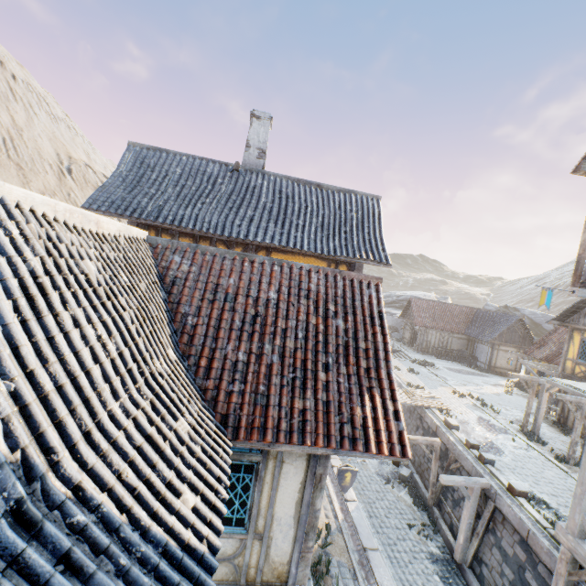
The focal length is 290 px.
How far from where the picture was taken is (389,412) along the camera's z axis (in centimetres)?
535

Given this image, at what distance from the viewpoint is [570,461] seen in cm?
1272

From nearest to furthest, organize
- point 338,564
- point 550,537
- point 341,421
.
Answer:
point 341,421, point 338,564, point 550,537

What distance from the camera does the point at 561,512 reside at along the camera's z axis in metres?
9.51

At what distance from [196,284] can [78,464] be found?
4.20 metres

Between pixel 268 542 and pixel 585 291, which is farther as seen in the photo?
pixel 585 291

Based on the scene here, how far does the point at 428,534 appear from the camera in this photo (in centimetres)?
1155

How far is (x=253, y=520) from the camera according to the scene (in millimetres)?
5121

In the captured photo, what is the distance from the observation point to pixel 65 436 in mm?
2184

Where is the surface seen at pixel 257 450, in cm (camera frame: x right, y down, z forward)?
(-61, 272, 507)

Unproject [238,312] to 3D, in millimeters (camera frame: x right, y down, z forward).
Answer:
(-1098, 397, 5906)

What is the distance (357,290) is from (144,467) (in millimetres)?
5433

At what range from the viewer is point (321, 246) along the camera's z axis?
10.2 meters

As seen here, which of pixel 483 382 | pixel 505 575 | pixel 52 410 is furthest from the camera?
pixel 483 382

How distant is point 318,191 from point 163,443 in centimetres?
1083

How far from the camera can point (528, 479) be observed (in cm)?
1110

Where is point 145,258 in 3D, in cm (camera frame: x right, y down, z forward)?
(-284, -66, 562)

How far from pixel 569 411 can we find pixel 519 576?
12731 mm

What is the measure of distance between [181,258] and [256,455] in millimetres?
4212

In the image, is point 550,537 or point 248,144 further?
point 248,144

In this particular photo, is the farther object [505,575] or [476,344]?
[476,344]

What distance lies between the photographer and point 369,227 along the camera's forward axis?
11398 mm

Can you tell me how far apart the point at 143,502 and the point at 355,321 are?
4.87 meters
